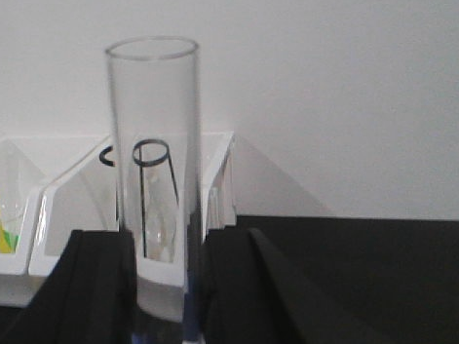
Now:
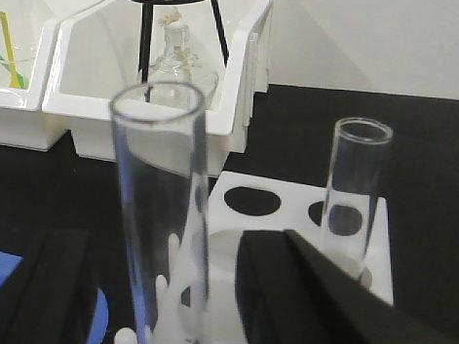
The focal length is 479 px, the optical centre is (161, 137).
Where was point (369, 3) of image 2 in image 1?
[313, 142]
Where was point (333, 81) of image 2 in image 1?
[294, 210]
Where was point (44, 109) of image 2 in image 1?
[30, 272]
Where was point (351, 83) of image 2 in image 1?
[310, 211]
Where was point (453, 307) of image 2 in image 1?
out of view
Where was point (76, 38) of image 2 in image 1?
[58, 202]
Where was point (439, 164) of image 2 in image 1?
[394, 290]
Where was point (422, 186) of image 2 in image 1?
[381, 315]
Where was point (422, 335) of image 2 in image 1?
on the gripper
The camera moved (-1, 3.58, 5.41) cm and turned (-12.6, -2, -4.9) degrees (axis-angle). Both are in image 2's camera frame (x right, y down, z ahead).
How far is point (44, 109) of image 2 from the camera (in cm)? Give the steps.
In image 1: (30, 272)
Lens distortion: small
Corrected for the turn = (30, 272) rotated by (12.6, 2, 4.9) degrees = (46, 152)
Parallax in y = 152 − 109 = 43 px
Pixels from centre = 152 − 137 = 15 px
Depth = (focal length × move down − pixels from centre × move ahead) ÷ parallax = (479 × 3.58 − 15 × 5.41) ÷ 43 = (1714.82 − 81.15) ÷ 43 = 1633.67 ÷ 43 = 38.0 cm
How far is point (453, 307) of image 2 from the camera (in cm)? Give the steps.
In image 1: out of view, so can't triangulate
Depth ≈ 26.8 cm
